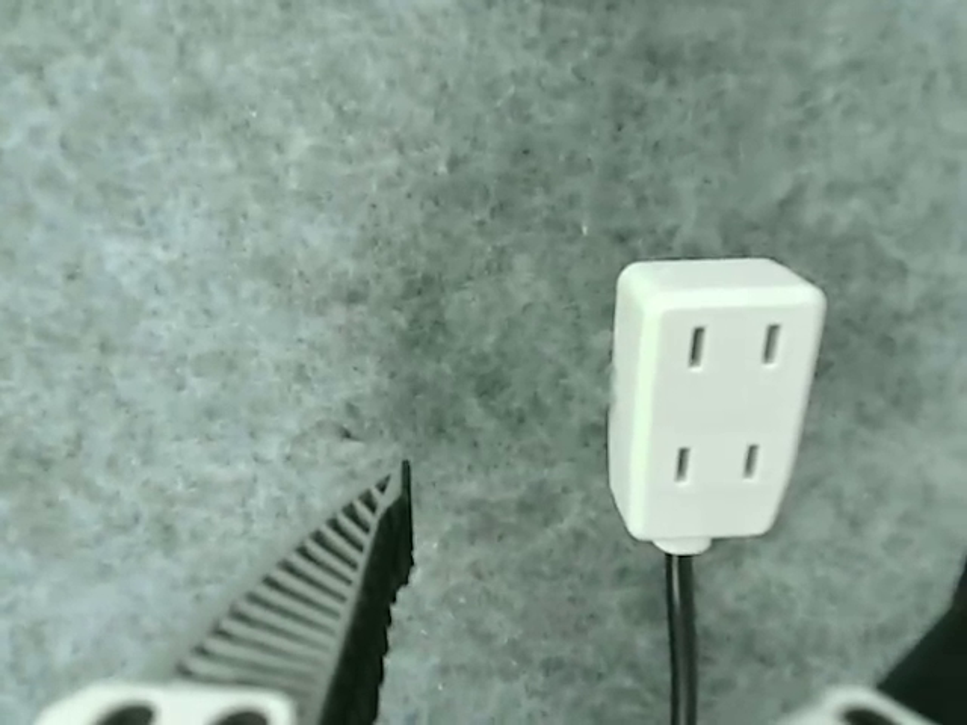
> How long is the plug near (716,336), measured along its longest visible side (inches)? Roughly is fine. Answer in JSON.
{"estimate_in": 2}
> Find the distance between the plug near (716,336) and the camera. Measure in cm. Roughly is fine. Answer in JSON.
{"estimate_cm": 10}
